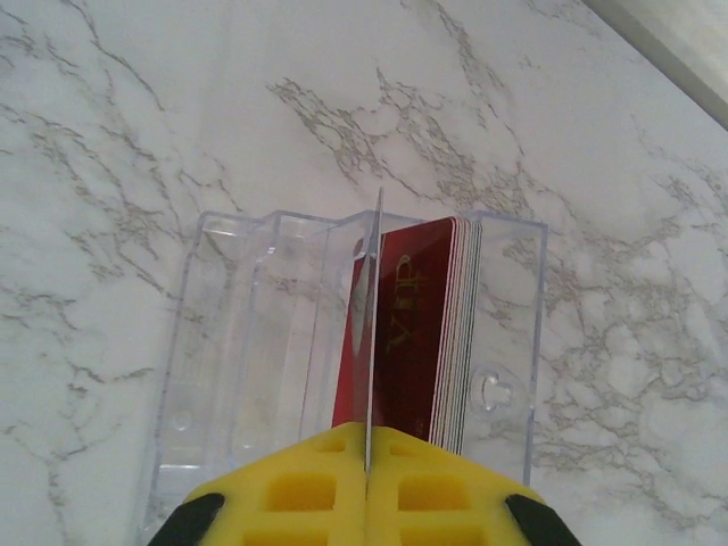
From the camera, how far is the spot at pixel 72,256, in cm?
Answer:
17.4 cm.
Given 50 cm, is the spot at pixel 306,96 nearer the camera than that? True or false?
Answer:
True.
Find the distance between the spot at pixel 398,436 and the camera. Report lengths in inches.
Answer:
3.3 in.
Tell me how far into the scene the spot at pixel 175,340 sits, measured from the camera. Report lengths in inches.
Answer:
7.2 in.
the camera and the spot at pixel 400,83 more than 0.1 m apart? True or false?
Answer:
True.
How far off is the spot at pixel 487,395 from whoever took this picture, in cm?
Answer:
23.1 cm.
